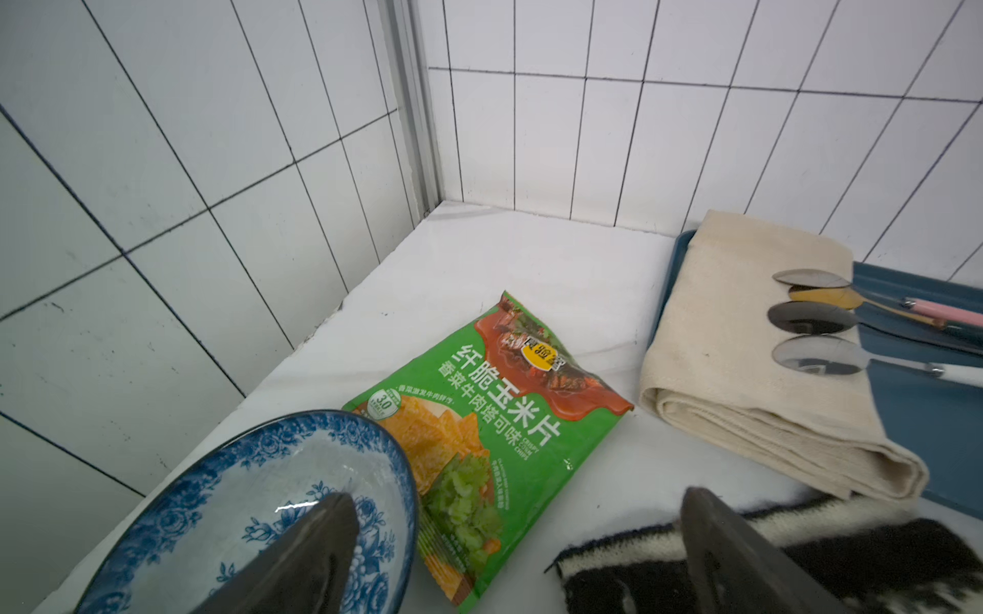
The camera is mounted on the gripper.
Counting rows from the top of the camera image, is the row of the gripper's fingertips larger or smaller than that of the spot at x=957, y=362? larger
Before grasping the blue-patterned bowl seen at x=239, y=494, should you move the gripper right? no
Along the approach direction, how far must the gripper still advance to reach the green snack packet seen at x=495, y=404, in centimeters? 11.3 cm
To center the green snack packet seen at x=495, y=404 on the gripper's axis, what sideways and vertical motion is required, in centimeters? left: 0.2 cm, down: 6.9 cm
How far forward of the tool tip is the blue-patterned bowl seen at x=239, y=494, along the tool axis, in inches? 2.2 in
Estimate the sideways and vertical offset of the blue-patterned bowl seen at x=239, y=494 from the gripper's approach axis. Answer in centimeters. left: 13.5 cm, down: 7.5 cm
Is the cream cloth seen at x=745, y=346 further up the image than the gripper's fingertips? yes
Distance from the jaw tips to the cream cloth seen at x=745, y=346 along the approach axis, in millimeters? 144 mm
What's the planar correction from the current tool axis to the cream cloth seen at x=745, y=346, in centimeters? right: 17.6 cm, down: 4.7 cm
